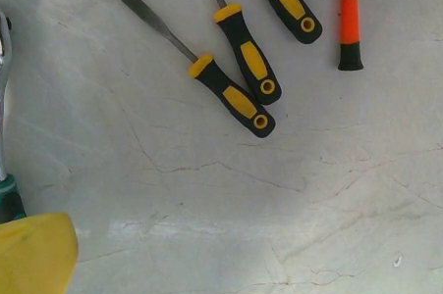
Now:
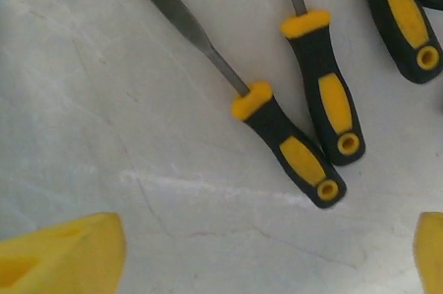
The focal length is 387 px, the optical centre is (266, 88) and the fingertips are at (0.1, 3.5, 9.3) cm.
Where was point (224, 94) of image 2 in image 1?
[182, 65]
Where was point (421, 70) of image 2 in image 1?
[305, 32]
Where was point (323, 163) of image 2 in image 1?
[254, 103]
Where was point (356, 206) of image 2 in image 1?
[289, 141]
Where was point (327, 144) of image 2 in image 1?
[254, 89]
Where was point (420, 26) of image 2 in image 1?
[298, 6]
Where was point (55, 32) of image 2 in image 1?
[74, 35]
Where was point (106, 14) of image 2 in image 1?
[104, 20]
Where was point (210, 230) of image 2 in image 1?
[187, 166]
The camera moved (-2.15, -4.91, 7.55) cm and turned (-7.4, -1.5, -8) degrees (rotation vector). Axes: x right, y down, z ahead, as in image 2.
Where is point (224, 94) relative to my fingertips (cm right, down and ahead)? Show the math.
In image 1: (182, 65)
Lens distortion: small
Without the rotation = (182, 65) rotated by (7.4, 1.5, 8) degrees = (199, 4)
Disparity in y = 4 - 94 = -90 px
Pixels from centre = 4 - 88 = -84 px
Depth = (focal length * move down - pixels from centre * move ahead) / disparity = (387 * (-4.91) - (-84) * 7.55) / (-90) = (-1900.17 - (-634.2)) / (-90) = -1265.97 / (-90) = 14.1 cm
Right of the camera = (x - centre x) * depth / focal length = (224 - 266) * 14.1 / 387 = -1.5 cm
Down from the camera = (y - centre y) * depth / focal length = (94 - 88) * 14.1 / 387 = 0.2 cm
From the fingertips = (right, down, depth) - fingertips = (-1.5, 0.2, 14.1) - (0.1, 3.5, 9.3) = (-1.6, -3.3, 4.8) cm
Between the fingers? no
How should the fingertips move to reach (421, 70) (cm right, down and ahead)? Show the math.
In image 1: (305, 32)
Lens distortion: small
Without the rotation = (305, 32) rotated by (7.4, 1.5, 8) degrees = (328, -13)
Disparity in x = 328 - 421 = -93 px
Pixels from centre = 328 - 266 = 62 px
Depth = (focal length * move right - pixels from centre * move ahead) / disparity = (387 * (-2.15) - 62 * 7.55) / (-93) = (-832.05 - 468.1) / (-93) = -1300.15 / (-93) = 14.0 cm
Right of the camera = (x - centre x) * depth / focal length = (421 - 266) * 14.0 / 387 = 5.6 cm
Down from the camera = (y - centre y) * depth / focal length = (70 - 88) * 14.0 / 387 = -0.7 cm
From the fingertips = (right, down, depth) - fingertips = (5.6, -0.7, 14.0) - (0.1, 3.5, 9.3) = (5.5, -4.2, 4.7) cm
Between the fingers? no
